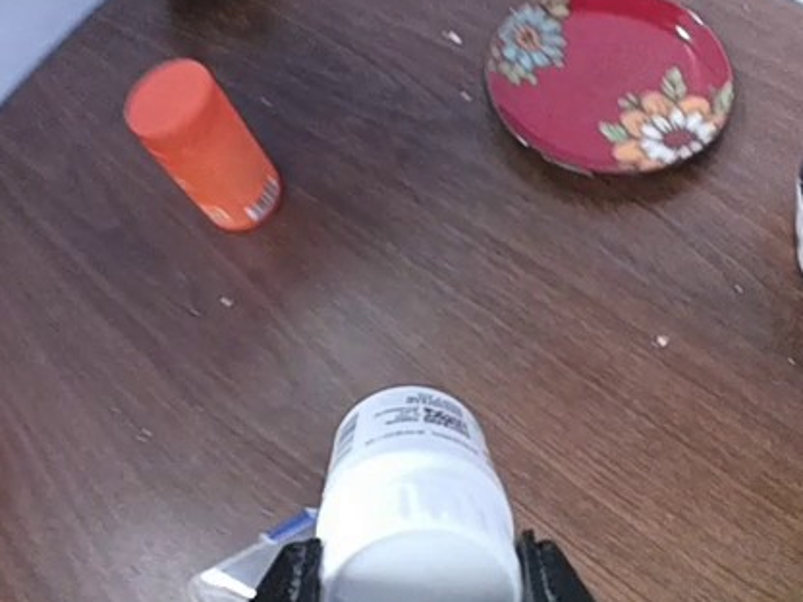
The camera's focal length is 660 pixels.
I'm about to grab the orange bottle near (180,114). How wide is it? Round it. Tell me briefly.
Around 2 in, I'd say.
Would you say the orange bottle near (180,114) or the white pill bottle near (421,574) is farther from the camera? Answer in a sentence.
It's the orange bottle.
